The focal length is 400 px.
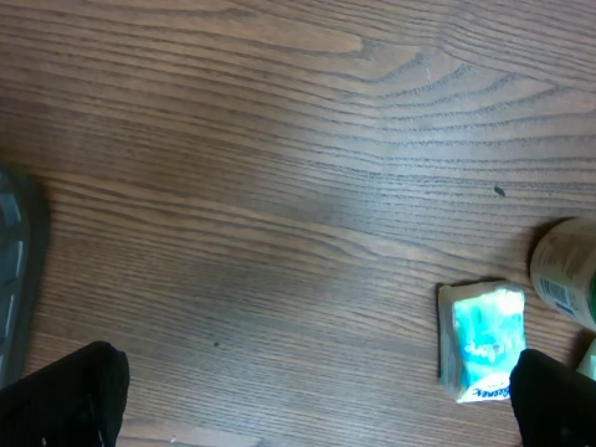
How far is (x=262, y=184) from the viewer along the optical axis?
0.266m

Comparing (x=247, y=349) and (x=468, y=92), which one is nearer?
(x=468, y=92)

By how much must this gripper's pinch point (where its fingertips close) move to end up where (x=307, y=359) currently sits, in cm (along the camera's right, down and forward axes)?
(0.3, 6.1, 18.7)

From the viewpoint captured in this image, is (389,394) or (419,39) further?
(389,394)

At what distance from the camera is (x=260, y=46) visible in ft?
0.835

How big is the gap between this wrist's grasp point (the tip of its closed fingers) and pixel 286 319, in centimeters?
18.7

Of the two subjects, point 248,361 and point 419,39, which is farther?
point 248,361

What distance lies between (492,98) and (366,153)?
0.089 m

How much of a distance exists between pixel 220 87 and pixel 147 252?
11.9 centimetres

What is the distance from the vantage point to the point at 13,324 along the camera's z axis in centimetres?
23.9

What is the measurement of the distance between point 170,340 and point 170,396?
4.2 centimetres

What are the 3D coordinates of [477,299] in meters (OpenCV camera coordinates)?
(0.112, 0.048, 0.246)

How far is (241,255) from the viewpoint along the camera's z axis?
273 millimetres

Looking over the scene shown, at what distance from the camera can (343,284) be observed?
275 mm

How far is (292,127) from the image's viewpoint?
261 mm

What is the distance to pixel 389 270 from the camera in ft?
0.895

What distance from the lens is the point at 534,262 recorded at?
261 mm

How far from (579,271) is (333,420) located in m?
0.189

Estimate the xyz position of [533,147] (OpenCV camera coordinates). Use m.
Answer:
(0.157, -0.051, 0.260)

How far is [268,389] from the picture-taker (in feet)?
0.938

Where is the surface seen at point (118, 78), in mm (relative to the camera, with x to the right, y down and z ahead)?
(-113, -91, 259)

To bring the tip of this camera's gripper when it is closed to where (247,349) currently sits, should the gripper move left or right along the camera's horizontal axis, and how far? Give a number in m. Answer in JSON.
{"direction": "left", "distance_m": 0.038}

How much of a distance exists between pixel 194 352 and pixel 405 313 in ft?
0.489

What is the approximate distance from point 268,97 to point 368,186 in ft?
0.283

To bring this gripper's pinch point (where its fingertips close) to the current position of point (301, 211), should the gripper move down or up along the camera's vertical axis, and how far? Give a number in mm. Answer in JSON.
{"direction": "up", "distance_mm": 42}
